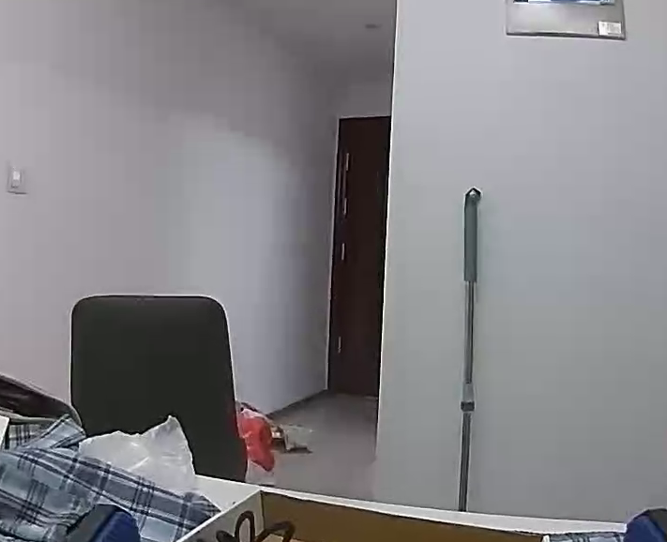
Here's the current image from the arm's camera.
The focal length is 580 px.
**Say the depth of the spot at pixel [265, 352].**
roughly 352 centimeters

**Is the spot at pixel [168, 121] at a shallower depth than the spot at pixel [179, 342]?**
no

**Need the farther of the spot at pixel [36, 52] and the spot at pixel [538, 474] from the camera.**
the spot at pixel [36, 52]

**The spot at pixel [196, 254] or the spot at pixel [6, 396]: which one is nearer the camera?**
the spot at pixel [6, 396]

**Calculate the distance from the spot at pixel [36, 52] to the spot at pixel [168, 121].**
roughly 85 centimeters

